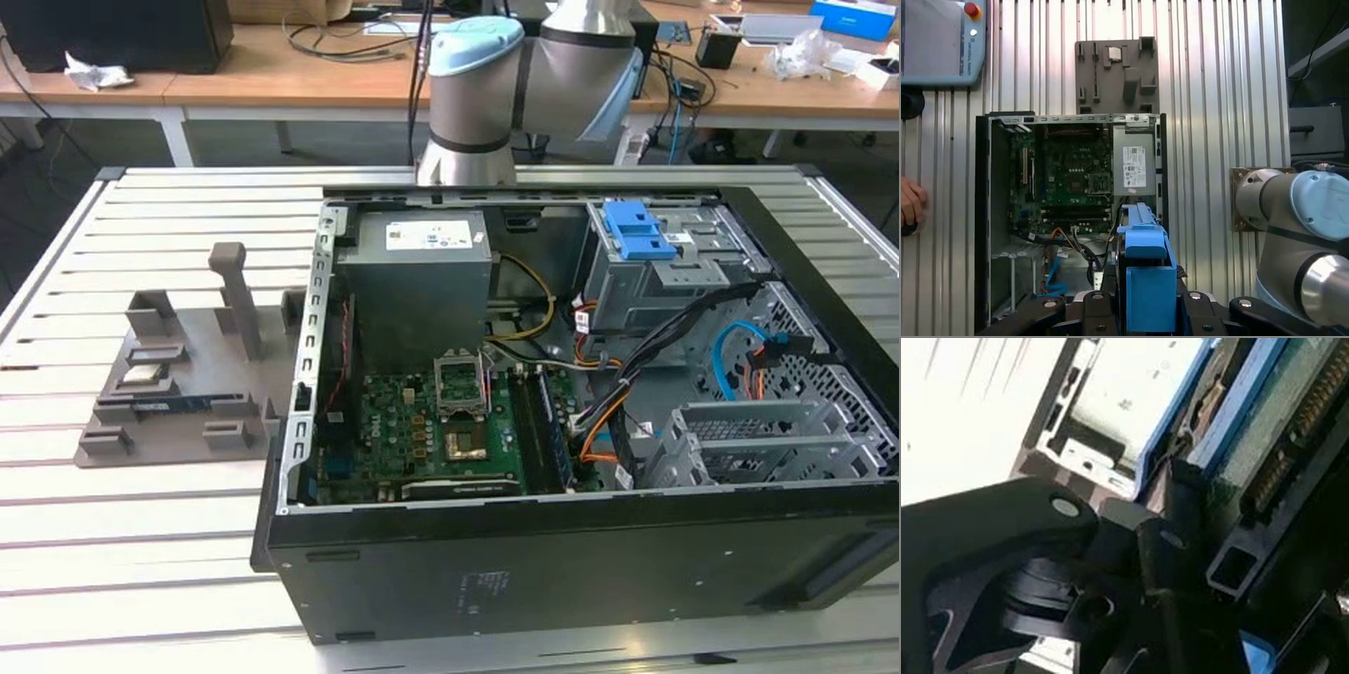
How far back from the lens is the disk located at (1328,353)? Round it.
Roughly 5 inches.

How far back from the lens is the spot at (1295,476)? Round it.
Roughly 5 inches.

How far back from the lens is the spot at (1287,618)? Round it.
Roughly 5 inches.

